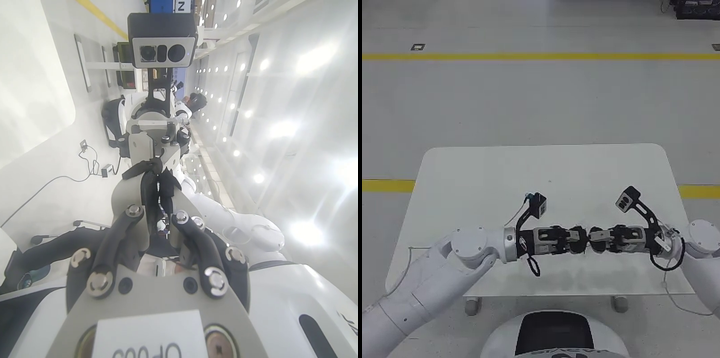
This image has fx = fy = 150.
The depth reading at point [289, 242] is 363 cm.
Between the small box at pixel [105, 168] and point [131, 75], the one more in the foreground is the small box at pixel [105, 168].
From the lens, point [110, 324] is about 5 cm away.
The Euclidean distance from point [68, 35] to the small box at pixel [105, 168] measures 145 cm.
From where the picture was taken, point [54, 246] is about 71 cm away.
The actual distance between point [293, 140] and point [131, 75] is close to 356 cm.
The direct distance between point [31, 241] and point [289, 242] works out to 445 cm.
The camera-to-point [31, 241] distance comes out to 100 cm.
